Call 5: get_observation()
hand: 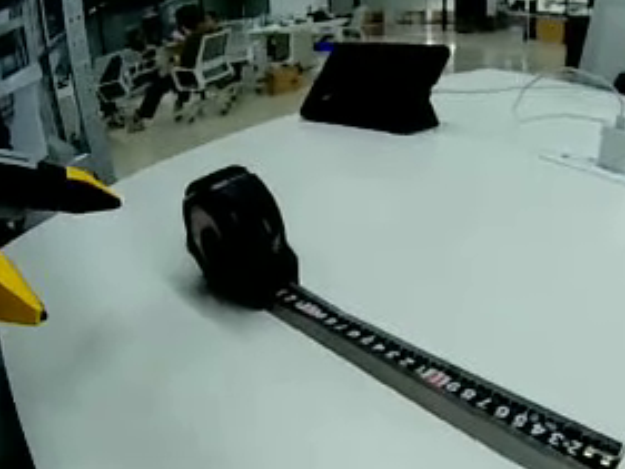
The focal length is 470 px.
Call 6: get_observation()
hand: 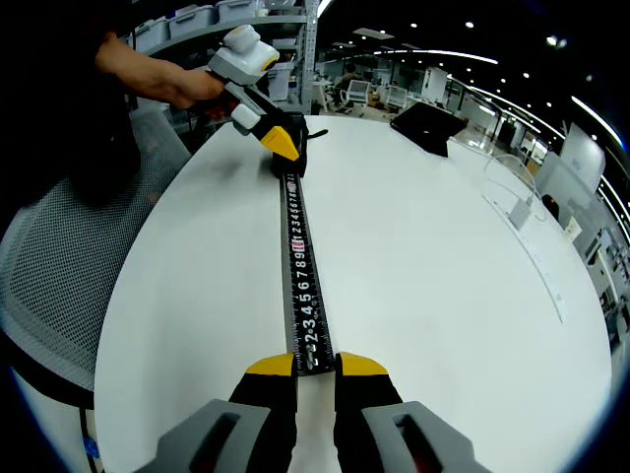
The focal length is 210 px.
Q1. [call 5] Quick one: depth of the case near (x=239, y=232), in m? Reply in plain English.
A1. Depth: 0.300 m.

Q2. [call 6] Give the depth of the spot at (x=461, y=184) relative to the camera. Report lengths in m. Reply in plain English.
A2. Close to 0.331 m.

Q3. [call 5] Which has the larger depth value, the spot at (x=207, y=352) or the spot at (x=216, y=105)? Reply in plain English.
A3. the spot at (x=216, y=105)

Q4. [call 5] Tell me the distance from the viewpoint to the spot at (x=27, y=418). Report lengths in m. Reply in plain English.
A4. Depth: 0.256 m.

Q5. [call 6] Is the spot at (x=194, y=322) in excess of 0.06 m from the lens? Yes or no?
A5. Yes

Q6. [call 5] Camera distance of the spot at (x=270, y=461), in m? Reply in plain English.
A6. 0.207 m from the camera.

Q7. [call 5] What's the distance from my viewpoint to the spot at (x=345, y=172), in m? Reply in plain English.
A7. The camera is 0.515 m from the spot at (x=345, y=172).

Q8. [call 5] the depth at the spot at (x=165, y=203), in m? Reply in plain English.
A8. Close to 0.523 m.

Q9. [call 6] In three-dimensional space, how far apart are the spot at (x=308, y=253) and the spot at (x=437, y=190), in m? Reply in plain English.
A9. Close to 0.258 m.

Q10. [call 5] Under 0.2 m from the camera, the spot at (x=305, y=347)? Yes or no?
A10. No

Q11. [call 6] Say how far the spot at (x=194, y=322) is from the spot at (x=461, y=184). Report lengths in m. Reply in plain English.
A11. The distance is about 0.470 m.

